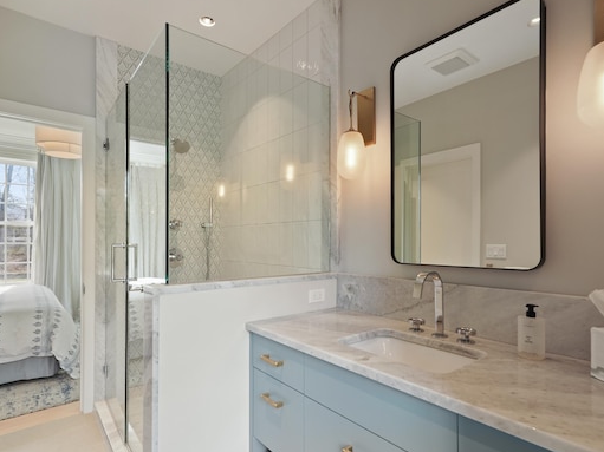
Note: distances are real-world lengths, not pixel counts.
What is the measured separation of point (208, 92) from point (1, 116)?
53.4 inches

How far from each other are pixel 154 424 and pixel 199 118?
1.59m

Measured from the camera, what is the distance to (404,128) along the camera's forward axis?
1.66 m

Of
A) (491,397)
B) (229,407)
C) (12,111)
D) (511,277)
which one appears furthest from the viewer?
(12,111)

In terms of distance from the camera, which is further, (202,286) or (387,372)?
(202,286)

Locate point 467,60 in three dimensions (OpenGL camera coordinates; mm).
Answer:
(678, 677, -1413)

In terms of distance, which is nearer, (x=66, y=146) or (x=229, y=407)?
(x=229, y=407)

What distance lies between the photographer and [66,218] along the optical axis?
4997mm

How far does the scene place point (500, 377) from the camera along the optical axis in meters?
0.95

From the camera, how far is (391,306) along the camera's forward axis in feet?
5.37

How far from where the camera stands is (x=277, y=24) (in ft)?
7.77

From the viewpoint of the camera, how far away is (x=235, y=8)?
220 cm

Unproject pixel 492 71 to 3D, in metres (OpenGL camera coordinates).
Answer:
(0.74, 0.60, -1.34)

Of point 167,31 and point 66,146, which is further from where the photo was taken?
point 66,146

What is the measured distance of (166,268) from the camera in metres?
1.44

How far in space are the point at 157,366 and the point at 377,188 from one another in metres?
1.32

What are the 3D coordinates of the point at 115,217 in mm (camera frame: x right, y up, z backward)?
(-1301, 56, -2360)

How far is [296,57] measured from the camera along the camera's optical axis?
7.56ft

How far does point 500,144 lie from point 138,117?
5.91 feet

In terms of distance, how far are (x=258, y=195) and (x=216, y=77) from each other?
75 cm

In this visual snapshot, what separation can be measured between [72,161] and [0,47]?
335 cm

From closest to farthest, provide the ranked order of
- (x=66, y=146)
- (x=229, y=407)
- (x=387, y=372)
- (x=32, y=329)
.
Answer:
(x=387, y=372)
(x=229, y=407)
(x=32, y=329)
(x=66, y=146)

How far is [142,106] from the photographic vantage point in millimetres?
1866
